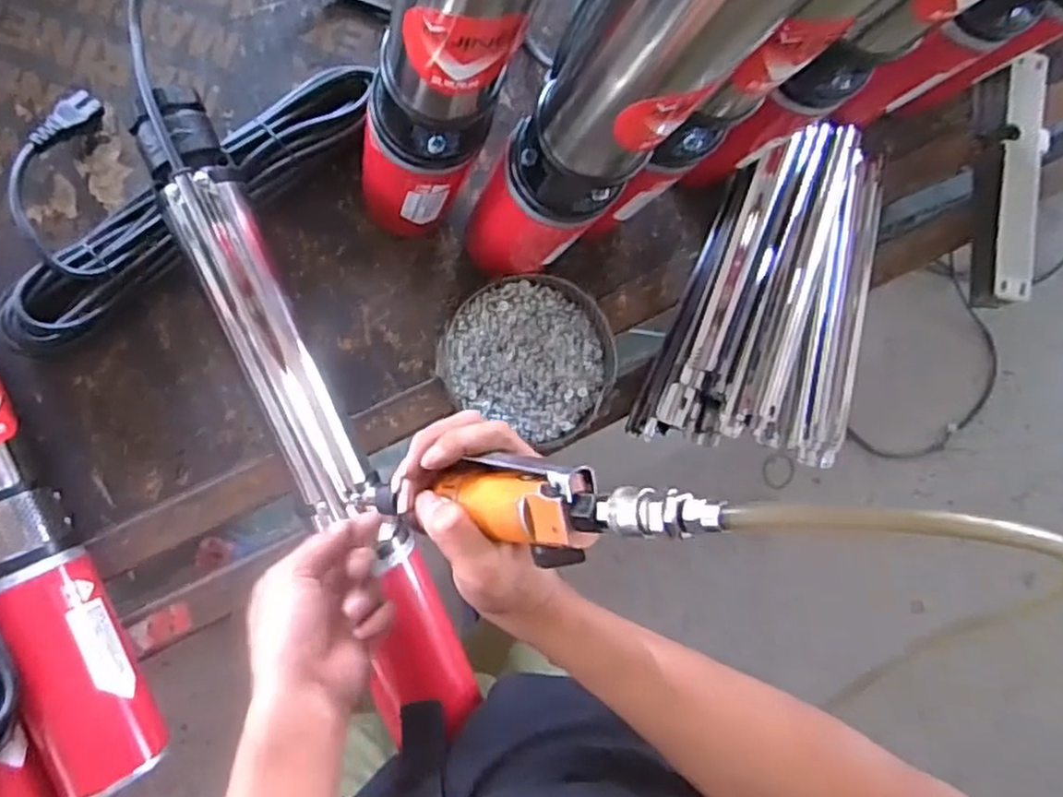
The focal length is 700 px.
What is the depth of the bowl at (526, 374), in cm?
58.6
